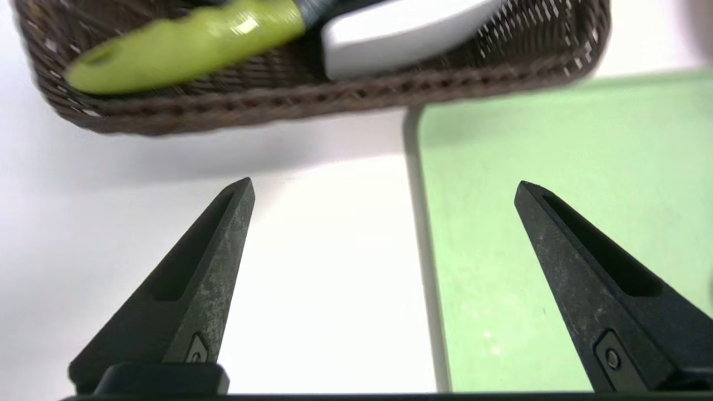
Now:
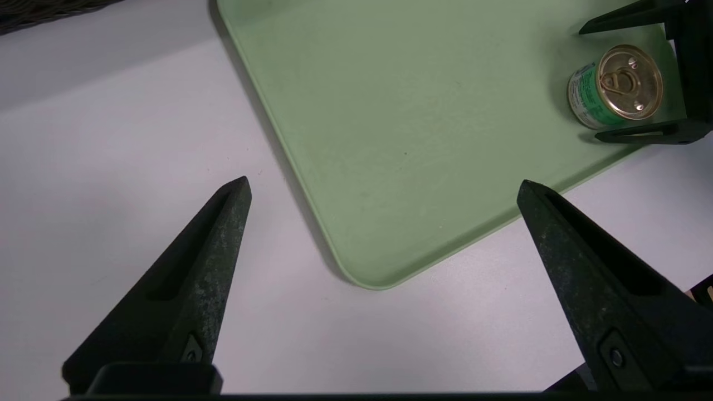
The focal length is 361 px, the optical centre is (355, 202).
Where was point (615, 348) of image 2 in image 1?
on the gripper
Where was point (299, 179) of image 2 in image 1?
[440, 309]
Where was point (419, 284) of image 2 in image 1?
out of view
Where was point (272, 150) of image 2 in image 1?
[422, 270]
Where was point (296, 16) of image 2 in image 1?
[480, 148]
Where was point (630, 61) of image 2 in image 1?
out of view
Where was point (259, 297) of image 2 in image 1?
out of view
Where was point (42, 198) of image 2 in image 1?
hidden
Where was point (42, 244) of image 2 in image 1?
hidden
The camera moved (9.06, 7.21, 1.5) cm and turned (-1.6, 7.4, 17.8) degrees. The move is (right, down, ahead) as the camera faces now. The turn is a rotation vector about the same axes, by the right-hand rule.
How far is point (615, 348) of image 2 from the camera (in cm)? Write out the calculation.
In image 1: it moves with the camera, so can't triangulate
Estimated depth ≈ 7.8 cm
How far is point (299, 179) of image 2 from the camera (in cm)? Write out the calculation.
In image 1: (440, 309)
Lens distortion: small
With the camera's turn undone = (440, 309) rotated by (1.6, -7.4, -17.8) degrees = (418, 273)
Parallax in x = 418 − 299 = 119 px
Pixels from centre = 418 − 355 = 63 px
Depth = (focal length × move right − pixels from centre × move ahead) / parallax = (361 × 9.06 − 63 × 1.5) / 119 = (3270.66 − 94.5) / 119 = 3176.16 / 119 = 26.7 cm
